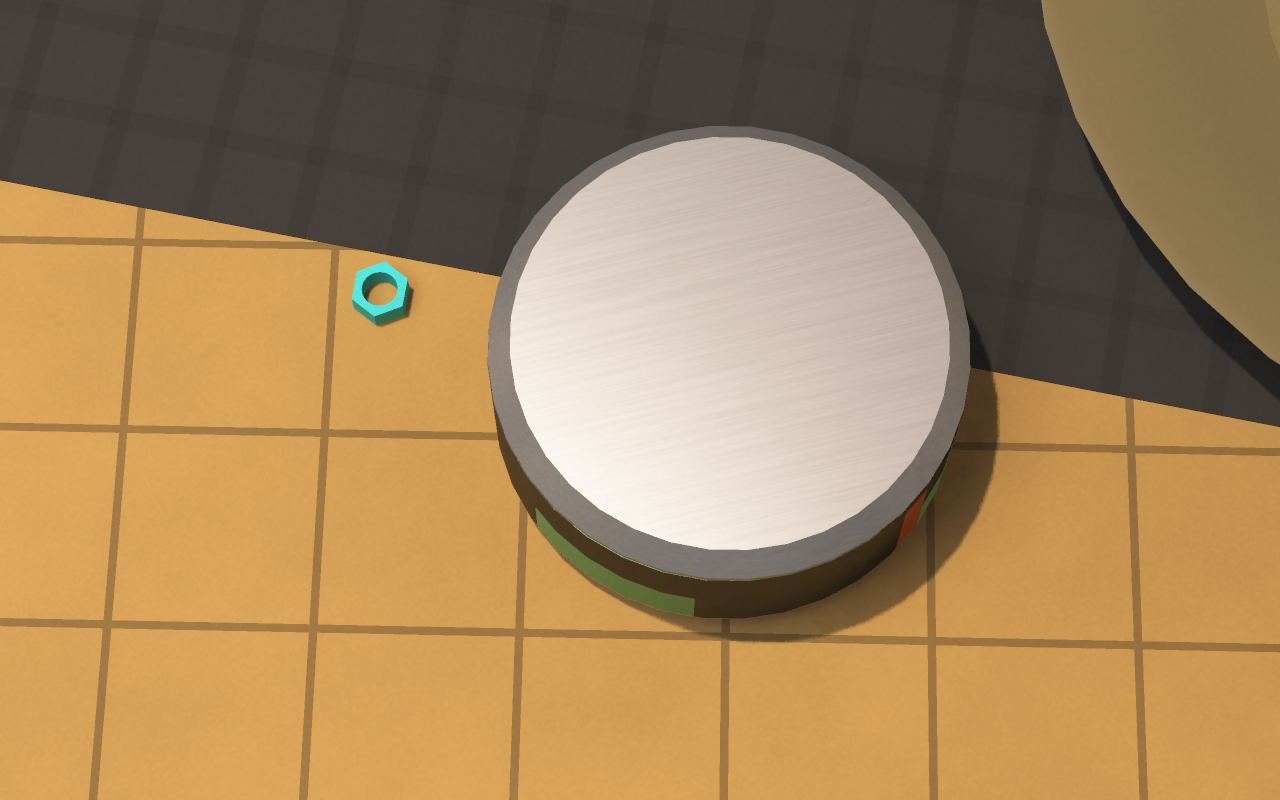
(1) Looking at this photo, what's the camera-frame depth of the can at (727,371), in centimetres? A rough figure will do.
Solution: Roughly 51 cm.
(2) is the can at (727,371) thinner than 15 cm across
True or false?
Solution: True.
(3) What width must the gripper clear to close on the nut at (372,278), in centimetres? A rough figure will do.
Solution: Roughly 1 cm.
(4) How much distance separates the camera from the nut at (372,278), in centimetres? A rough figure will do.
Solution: Roughly 55 cm.
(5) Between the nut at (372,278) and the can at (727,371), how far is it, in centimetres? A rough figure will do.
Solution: Roughly 8 cm.
